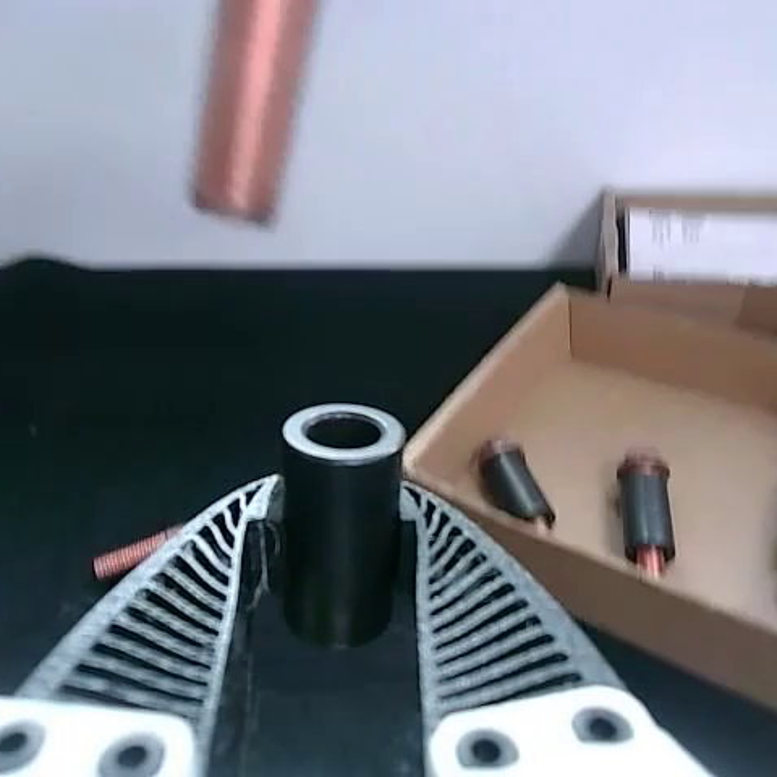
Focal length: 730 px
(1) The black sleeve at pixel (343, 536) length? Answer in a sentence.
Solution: The span of the black sleeve at pixel (343, 536) along its longest direction is 4cm.
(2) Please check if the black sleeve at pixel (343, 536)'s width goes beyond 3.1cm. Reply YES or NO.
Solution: NO
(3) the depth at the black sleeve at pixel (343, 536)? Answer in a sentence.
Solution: The camera is separated from the black sleeve at pixel (343, 536) by 12cm.
